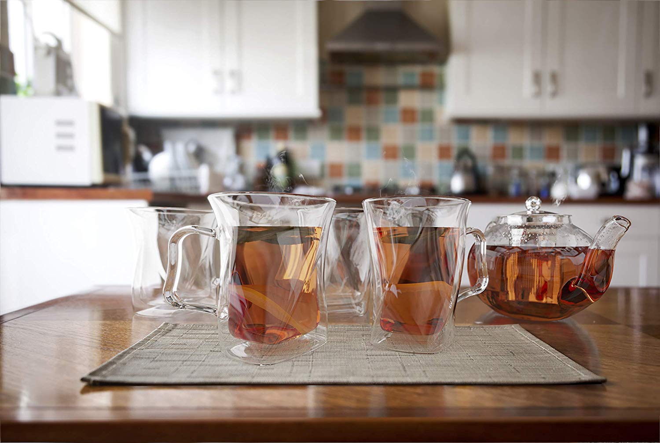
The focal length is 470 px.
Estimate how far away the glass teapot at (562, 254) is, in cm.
56.2
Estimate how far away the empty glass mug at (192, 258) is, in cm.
60.2
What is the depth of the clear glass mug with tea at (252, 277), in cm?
41.9
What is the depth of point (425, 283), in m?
0.45
